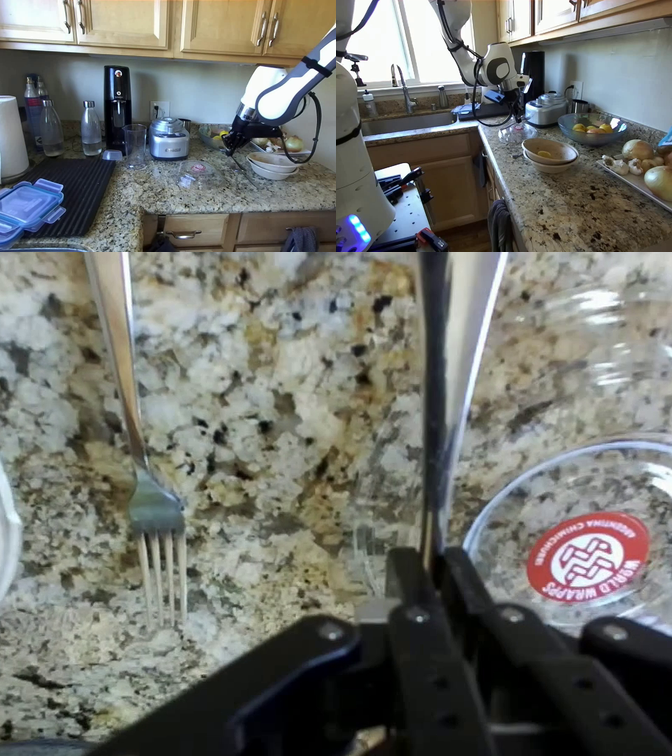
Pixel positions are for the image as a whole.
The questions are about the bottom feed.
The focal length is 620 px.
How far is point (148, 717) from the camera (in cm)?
9.5
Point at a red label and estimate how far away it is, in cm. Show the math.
Position in the image: (589, 556)
Endpoints: (527, 577), (649, 537)
Size in the image = √((649 − 527)² + (577 − 537)²) = 128 px
Actual size ≈ 5.3 cm
Depth = focal length × actual size / size in the image = 620 × 5.3 / 128 = 25.7 cm
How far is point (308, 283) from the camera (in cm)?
23.0
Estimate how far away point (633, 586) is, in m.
0.319
